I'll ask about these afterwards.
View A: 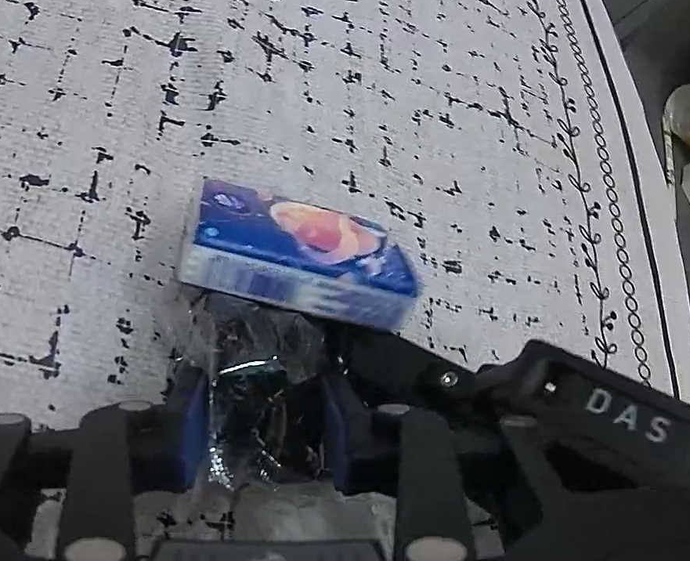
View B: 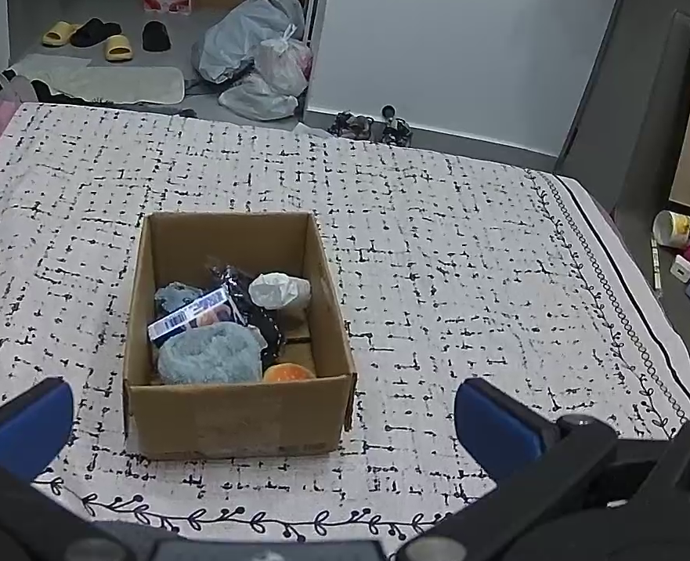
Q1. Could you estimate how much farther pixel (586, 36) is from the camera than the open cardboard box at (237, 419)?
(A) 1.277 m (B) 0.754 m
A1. (A) 1.277 m

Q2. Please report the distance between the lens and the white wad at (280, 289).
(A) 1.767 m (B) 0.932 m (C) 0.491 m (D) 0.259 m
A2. (C) 0.491 m

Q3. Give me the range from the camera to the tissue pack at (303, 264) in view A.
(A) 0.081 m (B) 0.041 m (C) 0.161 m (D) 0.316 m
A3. (C) 0.161 m

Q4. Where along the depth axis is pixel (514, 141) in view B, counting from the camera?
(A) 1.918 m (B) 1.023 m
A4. (A) 1.918 m

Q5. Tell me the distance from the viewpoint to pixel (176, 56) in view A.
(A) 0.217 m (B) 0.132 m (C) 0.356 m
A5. (A) 0.217 m

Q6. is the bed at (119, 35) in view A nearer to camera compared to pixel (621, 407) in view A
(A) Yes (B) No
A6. (B) No

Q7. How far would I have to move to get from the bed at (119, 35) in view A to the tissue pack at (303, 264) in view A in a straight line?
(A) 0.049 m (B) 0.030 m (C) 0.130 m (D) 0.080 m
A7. (C) 0.130 m

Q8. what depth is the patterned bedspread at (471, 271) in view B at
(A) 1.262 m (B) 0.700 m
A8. (B) 0.700 m

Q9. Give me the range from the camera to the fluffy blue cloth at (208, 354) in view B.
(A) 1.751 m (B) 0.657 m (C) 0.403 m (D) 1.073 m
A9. (C) 0.403 m

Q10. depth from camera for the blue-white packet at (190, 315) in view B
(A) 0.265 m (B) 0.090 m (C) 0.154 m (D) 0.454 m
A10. (D) 0.454 m

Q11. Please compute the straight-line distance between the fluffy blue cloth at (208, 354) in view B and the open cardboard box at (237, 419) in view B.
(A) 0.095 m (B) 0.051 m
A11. (B) 0.051 m

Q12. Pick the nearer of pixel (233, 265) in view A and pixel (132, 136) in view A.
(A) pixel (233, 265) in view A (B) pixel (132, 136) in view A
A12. (A) pixel (233, 265) in view A

